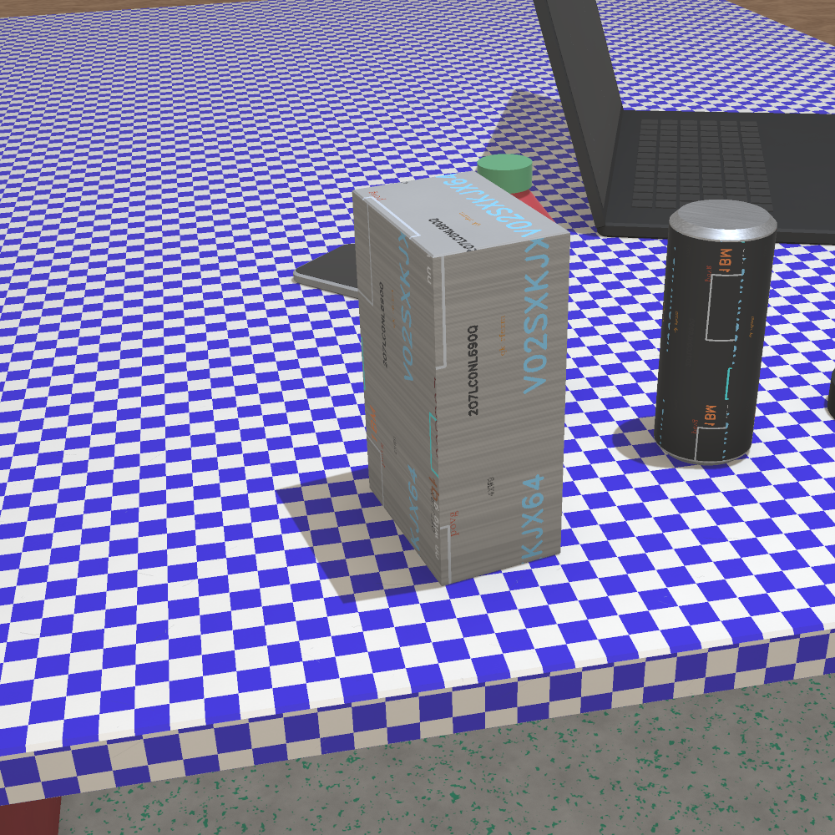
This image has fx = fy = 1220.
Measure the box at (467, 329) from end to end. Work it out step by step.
True size ~ 19.0 cm
Edges: (458, 173), (482, 575)
Size in pixels = sqrt((482 - 458)**2 + (575 - 173)**2) = 403 px
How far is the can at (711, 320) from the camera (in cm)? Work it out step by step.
True size ~ 13.9 cm
Edges: (695, 463), (726, 199)
Size in pixels = sqrt((726 - 695)**2 + (463 - 199)**2) = 266 px
Depth = focal length * true size / size in pixels = 1220 * 13.9 / 266 = 63.8 cm
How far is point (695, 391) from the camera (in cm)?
63.3
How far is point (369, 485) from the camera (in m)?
0.65
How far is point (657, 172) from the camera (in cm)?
106.5
